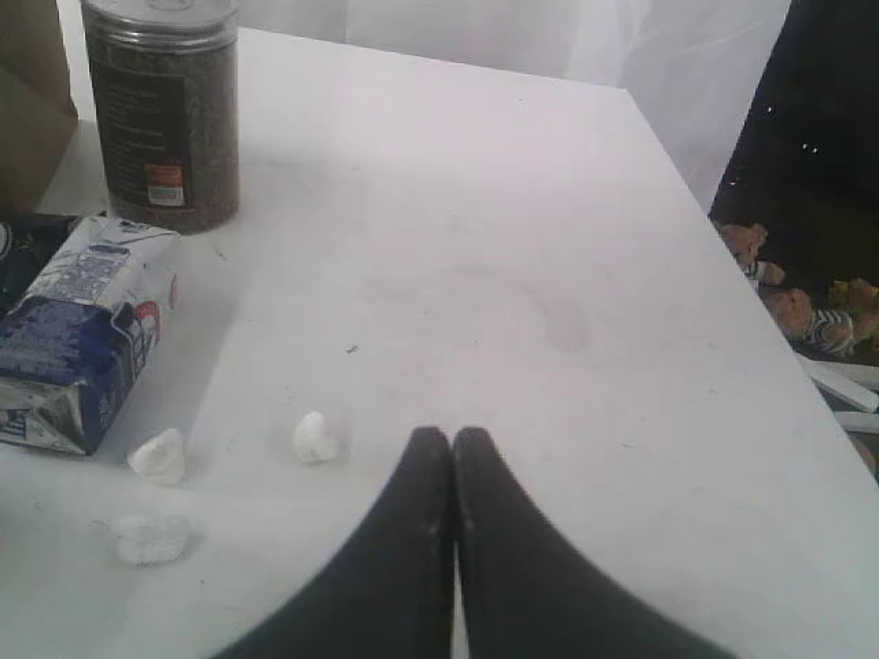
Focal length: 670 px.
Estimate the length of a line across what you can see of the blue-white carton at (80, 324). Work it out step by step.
Actual size ≈ 10.8 cm
Opposite edges: (53, 451), (104, 218)
Apparent size = √((104 - 53)² + (451 - 218)²) = 239 px
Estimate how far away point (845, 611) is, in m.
0.27
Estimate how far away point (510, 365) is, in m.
0.35
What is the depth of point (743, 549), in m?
0.29
